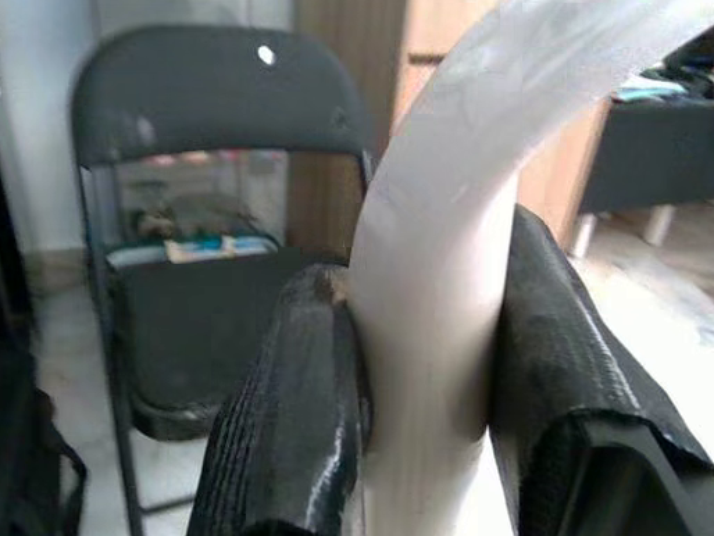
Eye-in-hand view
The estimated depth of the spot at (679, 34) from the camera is 6.1 cm.
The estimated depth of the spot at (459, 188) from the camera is 6.2 cm.
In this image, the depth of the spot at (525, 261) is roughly 7.9 cm.
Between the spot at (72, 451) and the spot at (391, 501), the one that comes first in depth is the spot at (391, 501).
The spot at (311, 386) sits 6.0 cm from the camera.
